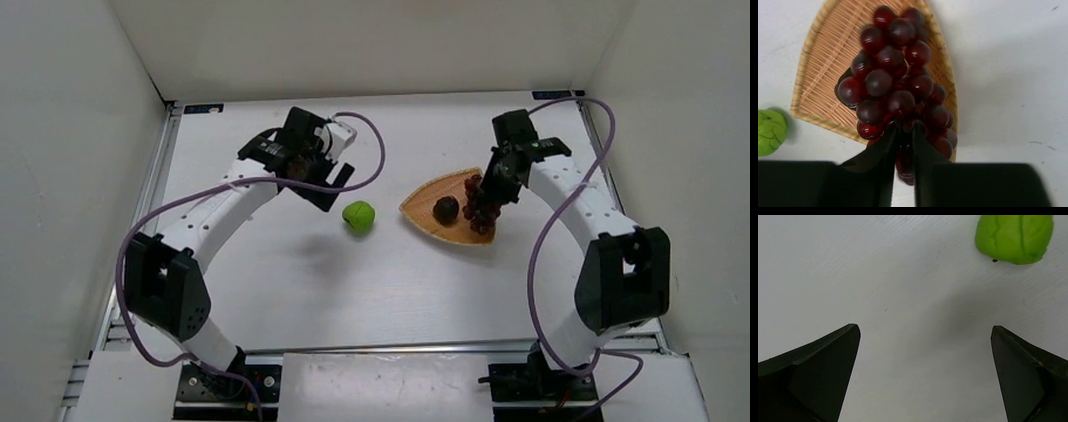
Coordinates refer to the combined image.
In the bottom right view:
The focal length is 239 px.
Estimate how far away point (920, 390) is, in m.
0.342
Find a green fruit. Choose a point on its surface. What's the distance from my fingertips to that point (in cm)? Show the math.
Where the fingertips would meet: at (923, 330), depth ≈ 14.9 cm
Green fruit: at (1015, 226), depth ≈ 19.7 cm
Forward = object depth - fingertip depth = 19.7 - 14.9 = 4.8 cm
Right of the fingertips ≈ 7.4 cm
Down from the fingertips ≈ -8.0 cm
Straight-line distance = sqrt(forward^2 + right^2 + down^2) = sqrt(4.8^2 + 7.4^2 + (-8.0)^2) = 11.9 cm
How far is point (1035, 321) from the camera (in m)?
0.285
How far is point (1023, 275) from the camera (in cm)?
27.1
